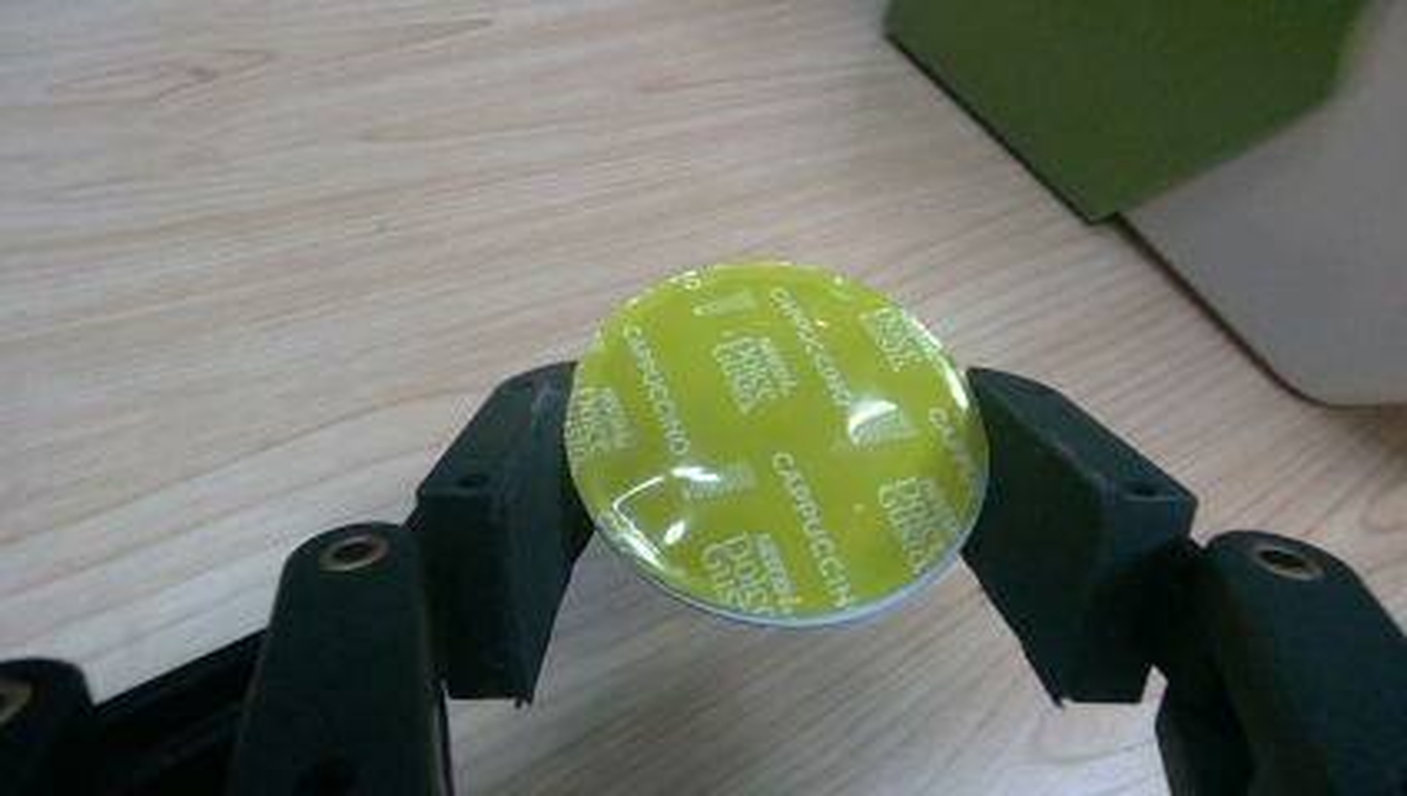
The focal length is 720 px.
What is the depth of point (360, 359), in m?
0.171
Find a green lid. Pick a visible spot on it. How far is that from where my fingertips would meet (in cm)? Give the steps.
Where the fingertips would meet: pixel (765, 446), depth ≈ 11.4 cm
Green lid: pixel (778, 442), depth ≈ 9.0 cm
Ahead = object depth - fingertip depth = 9.0 - 11.4 = -2.4 cm
Right of the fingertips ≈ 0.0 cm
Down from the fingertips ≈ -0.2 cm
Distance = √(ahead² + right² + down²) = √((-2.4)² + 0.0² + (-0.2)²) = 2.4 cm
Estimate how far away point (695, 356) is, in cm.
9.9
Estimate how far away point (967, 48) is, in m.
0.250
